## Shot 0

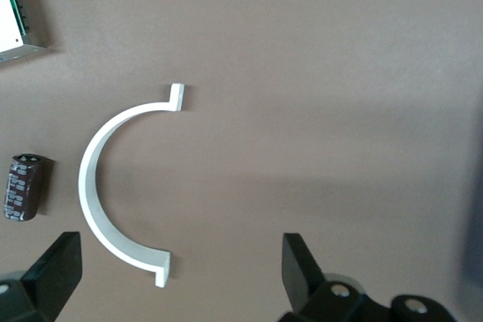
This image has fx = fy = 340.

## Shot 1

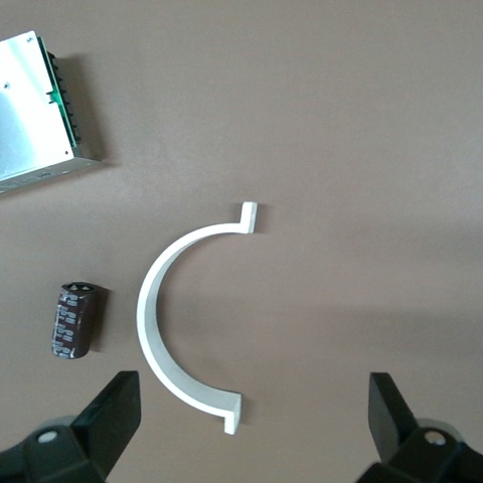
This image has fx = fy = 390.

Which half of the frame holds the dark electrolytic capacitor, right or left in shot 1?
Left.
